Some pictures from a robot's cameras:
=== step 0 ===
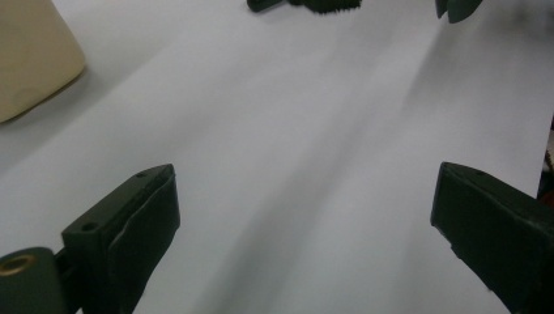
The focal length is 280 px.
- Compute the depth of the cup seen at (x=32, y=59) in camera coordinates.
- The depth is 167 millimetres.
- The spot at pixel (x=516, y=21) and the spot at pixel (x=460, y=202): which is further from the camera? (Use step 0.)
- It's the spot at pixel (x=516, y=21).
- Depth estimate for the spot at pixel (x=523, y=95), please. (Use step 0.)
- The camera is 225 millimetres from the spot at pixel (x=523, y=95).
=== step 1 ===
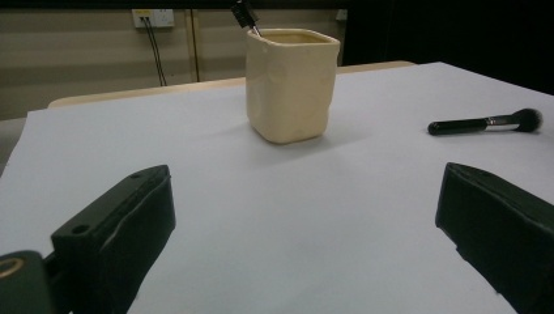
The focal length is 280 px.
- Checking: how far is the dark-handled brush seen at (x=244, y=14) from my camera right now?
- Close to 297 millimetres.
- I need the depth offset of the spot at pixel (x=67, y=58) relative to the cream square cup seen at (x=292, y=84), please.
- About 877 millimetres further away.
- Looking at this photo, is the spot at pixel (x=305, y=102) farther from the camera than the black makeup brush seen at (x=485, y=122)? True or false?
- False
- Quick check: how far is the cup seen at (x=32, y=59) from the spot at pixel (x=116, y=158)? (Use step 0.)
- I'd say 76 millimetres.
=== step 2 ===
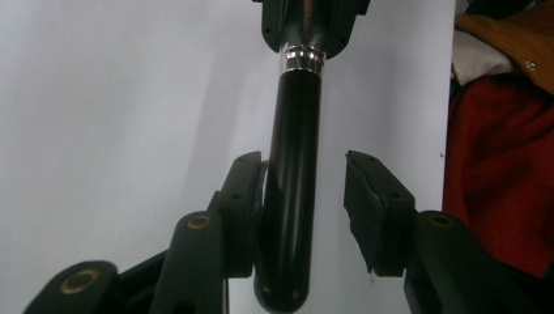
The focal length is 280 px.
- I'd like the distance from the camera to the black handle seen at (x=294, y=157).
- 83 millimetres.
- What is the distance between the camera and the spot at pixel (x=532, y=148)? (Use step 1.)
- About 347 millimetres.
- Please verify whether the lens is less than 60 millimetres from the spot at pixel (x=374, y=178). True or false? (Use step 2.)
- False
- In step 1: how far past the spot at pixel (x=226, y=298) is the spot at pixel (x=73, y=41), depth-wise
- Around 968 millimetres, I think.
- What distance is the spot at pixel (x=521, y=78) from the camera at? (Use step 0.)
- Roughly 234 millimetres.
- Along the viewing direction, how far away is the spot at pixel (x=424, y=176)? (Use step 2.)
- I'd say 173 millimetres.
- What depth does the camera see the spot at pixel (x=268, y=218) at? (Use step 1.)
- The depth is 225 millimetres.
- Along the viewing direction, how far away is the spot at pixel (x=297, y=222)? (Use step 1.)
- Its depth is about 224 millimetres.
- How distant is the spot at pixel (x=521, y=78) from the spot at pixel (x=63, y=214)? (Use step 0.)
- Straight line: 344 millimetres.
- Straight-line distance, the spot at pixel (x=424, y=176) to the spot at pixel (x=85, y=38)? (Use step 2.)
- Around 222 millimetres, point to point.
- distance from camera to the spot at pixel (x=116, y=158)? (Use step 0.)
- About 173 millimetres from the camera.
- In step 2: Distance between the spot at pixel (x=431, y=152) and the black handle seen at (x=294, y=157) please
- roughly 131 millimetres
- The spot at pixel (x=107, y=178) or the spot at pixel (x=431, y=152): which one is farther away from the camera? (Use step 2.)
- I'd go with the spot at pixel (x=431, y=152).
